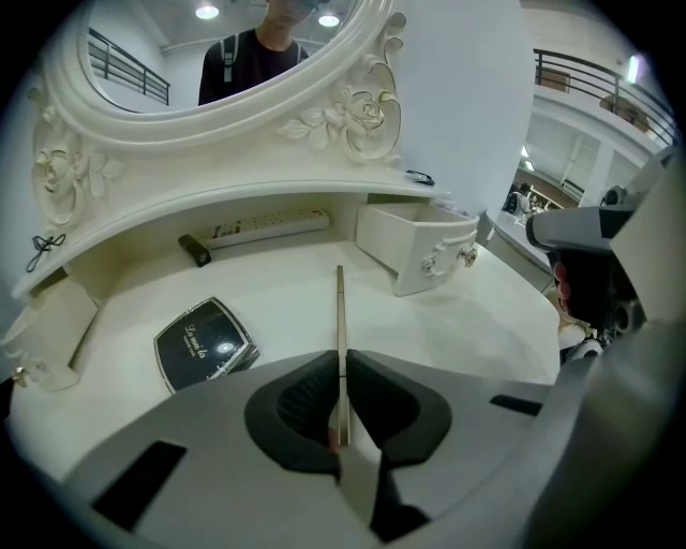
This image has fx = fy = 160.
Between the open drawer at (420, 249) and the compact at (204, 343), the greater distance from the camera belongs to the open drawer.
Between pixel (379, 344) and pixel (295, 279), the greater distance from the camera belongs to pixel (295, 279).
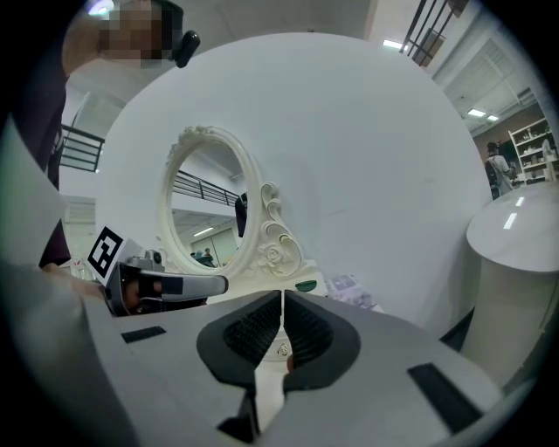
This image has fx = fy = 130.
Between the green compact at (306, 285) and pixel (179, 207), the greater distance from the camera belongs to pixel (179, 207).
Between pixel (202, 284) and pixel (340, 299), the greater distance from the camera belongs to pixel (340, 299).
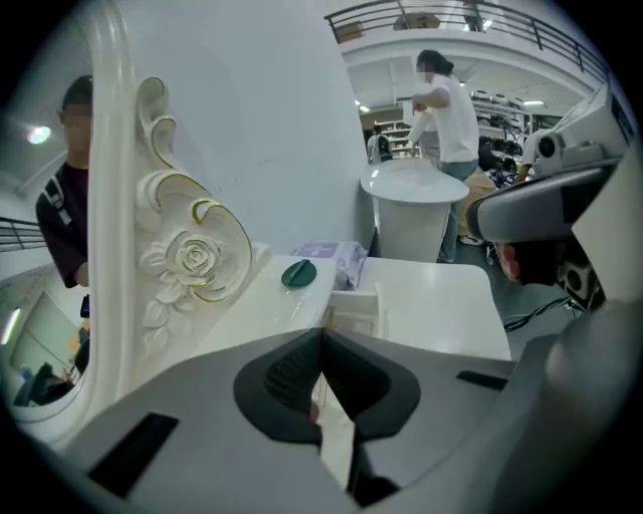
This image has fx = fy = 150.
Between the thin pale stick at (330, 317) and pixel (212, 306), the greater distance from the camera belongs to the thin pale stick at (330, 317).
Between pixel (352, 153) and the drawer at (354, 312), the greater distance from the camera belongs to pixel (352, 153).
